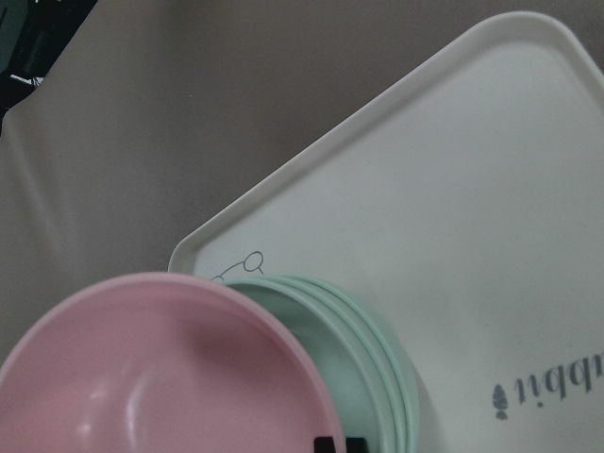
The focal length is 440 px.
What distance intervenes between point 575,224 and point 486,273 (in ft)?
0.15

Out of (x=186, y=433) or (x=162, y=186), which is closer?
(x=186, y=433)

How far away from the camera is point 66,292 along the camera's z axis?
45.3 cm

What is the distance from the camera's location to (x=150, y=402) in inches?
7.81

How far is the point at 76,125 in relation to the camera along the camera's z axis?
451 millimetres

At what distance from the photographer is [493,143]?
0.749 ft

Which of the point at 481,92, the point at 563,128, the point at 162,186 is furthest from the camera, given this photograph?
the point at 162,186

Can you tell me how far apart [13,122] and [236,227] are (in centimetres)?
38.1

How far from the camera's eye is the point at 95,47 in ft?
1.43

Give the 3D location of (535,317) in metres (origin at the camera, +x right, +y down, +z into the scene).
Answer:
(0.115, 0.046, 0.215)

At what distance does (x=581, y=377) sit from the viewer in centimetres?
20.4

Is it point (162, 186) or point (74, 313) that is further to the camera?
point (162, 186)

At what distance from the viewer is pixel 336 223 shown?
278 mm

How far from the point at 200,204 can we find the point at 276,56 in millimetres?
127

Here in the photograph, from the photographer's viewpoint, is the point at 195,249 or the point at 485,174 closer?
the point at 485,174

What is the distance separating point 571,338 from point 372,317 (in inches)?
3.91

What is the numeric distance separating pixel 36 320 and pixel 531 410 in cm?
49.2

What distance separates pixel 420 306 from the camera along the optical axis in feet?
0.81

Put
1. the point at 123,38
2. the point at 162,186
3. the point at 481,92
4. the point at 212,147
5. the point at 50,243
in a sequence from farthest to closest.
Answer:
the point at 50,243 → the point at 123,38 → the point at 162,186 → the point at 212,147 → the point at 481,92

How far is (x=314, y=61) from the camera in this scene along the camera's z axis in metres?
0.29

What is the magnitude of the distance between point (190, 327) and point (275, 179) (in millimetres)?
136

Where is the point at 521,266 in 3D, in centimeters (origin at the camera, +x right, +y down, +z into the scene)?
(11.0, 2.1, 21.9)

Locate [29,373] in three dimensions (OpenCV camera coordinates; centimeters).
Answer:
(-11.2, 6.1, 17.8)
